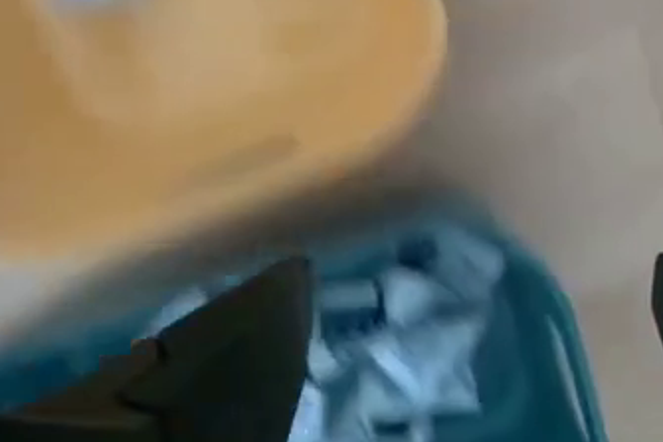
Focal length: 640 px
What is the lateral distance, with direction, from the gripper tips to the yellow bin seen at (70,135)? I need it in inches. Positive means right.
-5.0

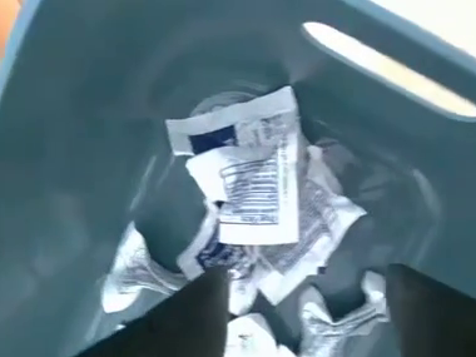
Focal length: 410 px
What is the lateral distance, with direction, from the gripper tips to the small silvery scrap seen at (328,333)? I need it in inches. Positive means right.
+0.5

